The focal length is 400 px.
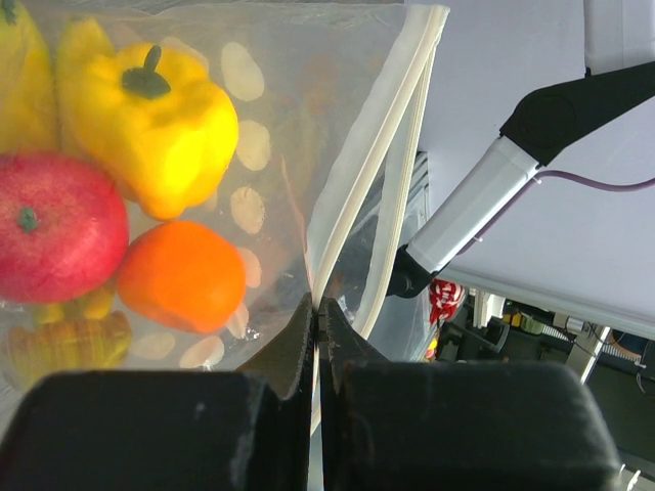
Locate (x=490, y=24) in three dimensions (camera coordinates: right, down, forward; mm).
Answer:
(245, -338, 599)

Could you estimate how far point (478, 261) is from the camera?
89.1 cm

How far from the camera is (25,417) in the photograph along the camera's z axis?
3.1 centimetres

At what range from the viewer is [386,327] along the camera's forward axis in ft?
2.745

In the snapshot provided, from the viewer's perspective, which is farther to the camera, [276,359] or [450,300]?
[450,300]

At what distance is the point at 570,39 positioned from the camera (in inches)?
22.04

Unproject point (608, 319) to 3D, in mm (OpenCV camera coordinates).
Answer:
(545, 140, 773)

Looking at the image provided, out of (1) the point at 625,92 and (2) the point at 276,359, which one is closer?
(2) the point at 276,359

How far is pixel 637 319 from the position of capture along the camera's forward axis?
75.2 centimetres

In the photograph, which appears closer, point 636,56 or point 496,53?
point 636,56

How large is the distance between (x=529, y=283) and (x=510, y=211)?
0.183m

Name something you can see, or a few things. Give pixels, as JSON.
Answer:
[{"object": "zipper", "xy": [376, 157]}]

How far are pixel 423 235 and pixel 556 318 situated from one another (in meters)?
0.692

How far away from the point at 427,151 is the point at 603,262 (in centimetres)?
38.5

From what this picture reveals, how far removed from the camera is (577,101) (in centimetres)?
36.6

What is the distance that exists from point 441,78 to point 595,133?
0.843ft

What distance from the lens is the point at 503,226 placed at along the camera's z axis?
2.638ft

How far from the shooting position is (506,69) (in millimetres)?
627
